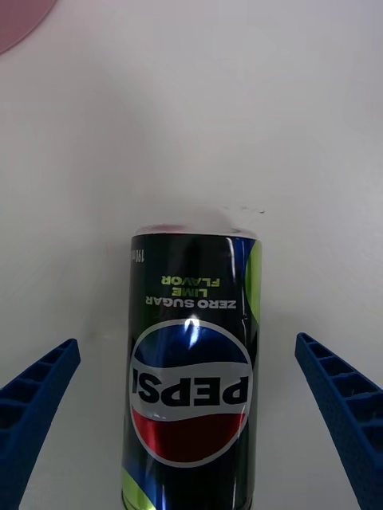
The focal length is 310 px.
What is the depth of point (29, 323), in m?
0.143
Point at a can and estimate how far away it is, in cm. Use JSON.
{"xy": [191, 422], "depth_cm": 10.1}
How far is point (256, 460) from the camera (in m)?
0.149
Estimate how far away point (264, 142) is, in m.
0.159
